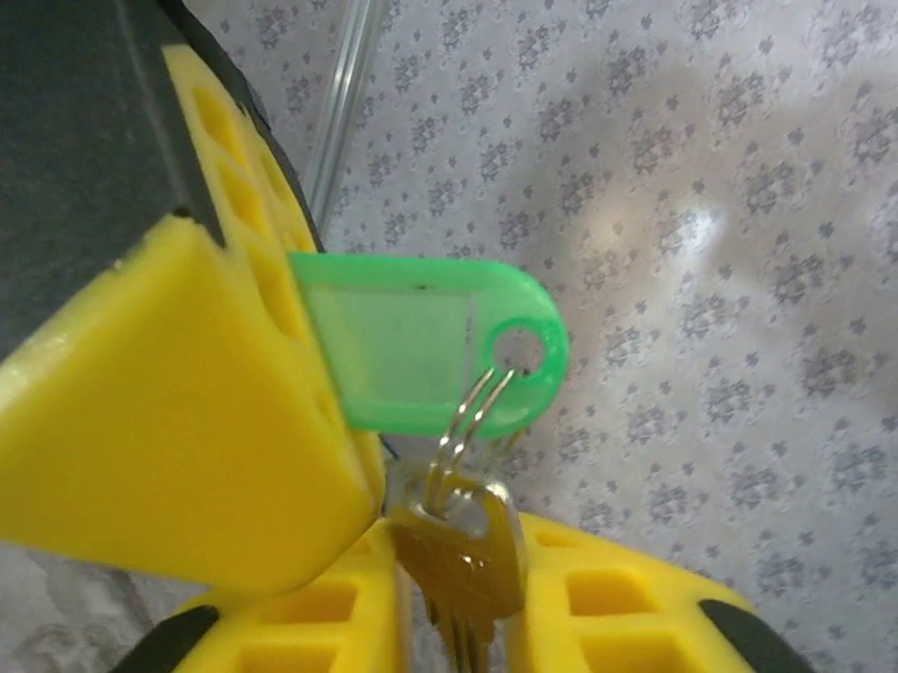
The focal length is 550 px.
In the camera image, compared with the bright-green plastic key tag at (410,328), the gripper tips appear lower.
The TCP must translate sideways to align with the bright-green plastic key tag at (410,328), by 0.6 centimeters left.
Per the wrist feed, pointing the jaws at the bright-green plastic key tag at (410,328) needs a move up.
